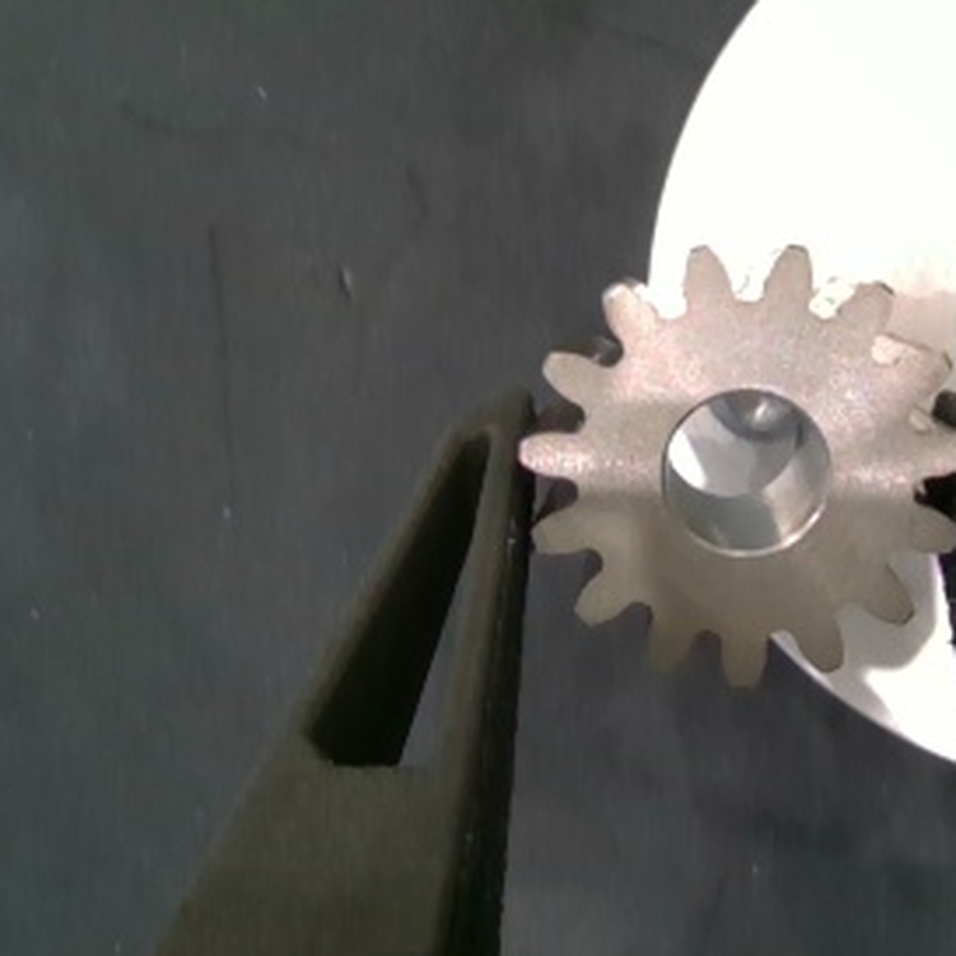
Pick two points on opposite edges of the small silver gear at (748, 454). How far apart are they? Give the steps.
Actual size ≈ 3.7 cm
Endpoints: (695, 638), (807, 255)
Size in the image = sqrt((807 - 695)^2 + (638 - 255)^2) = 399 px
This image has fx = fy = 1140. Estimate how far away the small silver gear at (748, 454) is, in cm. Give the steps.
Depth = focal length * actual size / size in the image = 1140 * 3.7 / 399 = 10.6 cm
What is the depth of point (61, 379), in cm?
17.9
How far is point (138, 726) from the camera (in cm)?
18.5
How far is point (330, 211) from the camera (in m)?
0.174
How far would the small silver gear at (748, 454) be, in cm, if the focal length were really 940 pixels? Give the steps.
Depth = focal length * actual size / size in the image = 940 * 3.7 / 399 = 8.7 cm
